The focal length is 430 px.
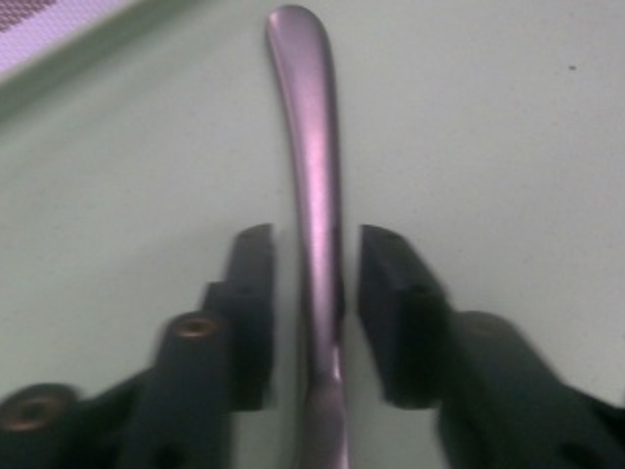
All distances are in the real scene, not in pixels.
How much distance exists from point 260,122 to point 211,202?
28 millimetres

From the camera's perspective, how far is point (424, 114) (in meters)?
0.13

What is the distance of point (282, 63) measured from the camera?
12.7 cm

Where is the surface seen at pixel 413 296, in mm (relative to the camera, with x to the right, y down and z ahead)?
(17, 11, 75)

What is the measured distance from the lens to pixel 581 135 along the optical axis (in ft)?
0.47

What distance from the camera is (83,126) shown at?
112 millimetres

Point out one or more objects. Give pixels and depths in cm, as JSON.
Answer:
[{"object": "metal handle", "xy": [311, 186], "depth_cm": 12.0}]

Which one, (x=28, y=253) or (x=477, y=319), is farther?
(x=28, y=253)

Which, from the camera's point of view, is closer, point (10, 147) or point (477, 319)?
point (477, 319)

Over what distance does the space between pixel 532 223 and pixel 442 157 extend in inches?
1.32

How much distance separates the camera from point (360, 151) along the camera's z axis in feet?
0.42

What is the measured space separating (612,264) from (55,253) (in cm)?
16.0

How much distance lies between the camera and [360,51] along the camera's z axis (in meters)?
0.13

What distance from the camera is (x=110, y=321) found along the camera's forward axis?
0.10 metres

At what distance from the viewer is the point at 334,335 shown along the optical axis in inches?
4.39

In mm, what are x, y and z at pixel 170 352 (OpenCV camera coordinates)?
(-21, 18, 61)

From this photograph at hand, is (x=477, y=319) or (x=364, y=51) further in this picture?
(x=364, y=51)

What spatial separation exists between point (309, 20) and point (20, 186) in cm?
9.7
